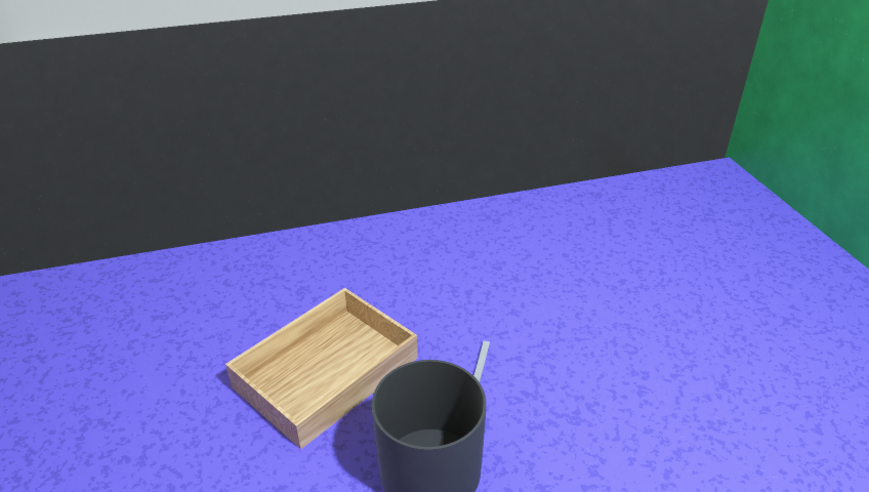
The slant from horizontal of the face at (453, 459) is 89 deg.
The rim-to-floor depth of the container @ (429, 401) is 11.6 centimeters.
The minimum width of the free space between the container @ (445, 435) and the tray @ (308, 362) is 7.4 centimeters.
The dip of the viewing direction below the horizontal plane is 37 deg.
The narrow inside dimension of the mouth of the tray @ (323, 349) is 13.5 centimeters.
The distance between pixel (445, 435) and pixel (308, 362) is 21.8 centimeters.
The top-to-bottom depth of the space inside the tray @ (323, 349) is 3.9 centimeters.
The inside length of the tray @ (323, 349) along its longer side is 19.2 centimeters.
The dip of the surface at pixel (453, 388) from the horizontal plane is 89 deg.
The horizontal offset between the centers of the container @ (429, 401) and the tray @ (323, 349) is 20.6 centimeters.
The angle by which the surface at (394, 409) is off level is 89 deg.
